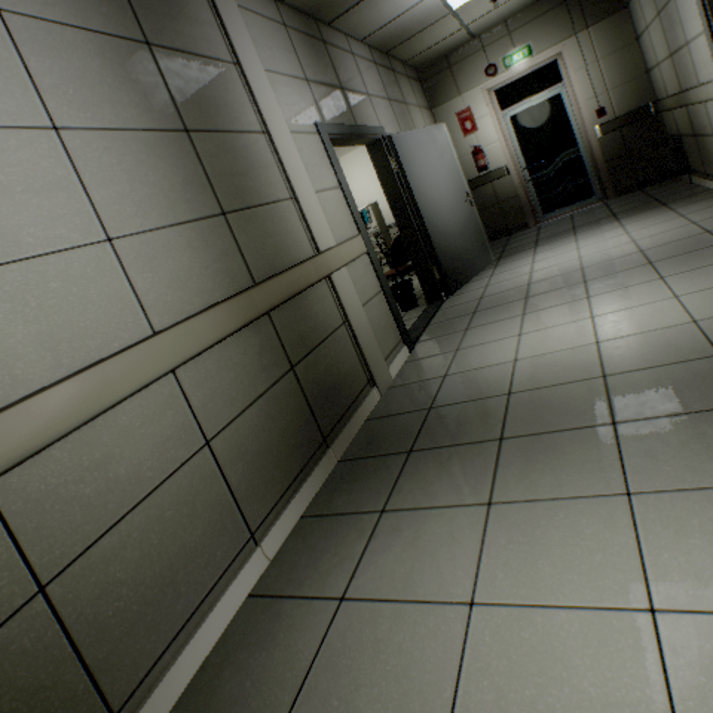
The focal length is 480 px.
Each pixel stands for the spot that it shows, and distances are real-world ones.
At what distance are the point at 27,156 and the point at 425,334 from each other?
147 inches

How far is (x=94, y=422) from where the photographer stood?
1674 mm

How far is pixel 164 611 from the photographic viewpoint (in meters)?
1.78

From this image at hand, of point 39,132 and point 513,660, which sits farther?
point 39,132

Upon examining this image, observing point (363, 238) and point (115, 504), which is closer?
point (115, 504)

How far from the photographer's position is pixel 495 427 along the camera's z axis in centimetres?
265

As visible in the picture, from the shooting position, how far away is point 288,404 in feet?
8.88

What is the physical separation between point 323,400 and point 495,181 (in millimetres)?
6902

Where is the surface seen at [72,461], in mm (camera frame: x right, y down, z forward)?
(-975, 353, 1579)

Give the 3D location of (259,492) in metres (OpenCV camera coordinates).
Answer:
(-0.48, 0.65, 2.35)

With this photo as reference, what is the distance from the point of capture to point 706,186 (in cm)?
604

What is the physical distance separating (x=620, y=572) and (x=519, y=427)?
3.36 feet

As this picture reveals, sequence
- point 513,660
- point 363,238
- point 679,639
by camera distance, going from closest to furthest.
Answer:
1. point 679,639
2. point 513,660
3. point 363,238

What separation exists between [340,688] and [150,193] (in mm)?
2089

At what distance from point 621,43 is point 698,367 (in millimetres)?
7009

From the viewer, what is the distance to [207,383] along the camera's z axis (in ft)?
7.20

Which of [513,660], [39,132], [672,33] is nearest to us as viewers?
[513,660]

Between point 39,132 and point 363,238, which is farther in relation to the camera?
point 363,238

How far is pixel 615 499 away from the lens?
1.86 m

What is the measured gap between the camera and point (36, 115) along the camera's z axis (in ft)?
5.54

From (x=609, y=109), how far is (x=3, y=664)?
30.1 feet

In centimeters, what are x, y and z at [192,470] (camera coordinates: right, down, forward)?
(-71, 48, 202)

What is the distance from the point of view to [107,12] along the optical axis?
83.2 inches
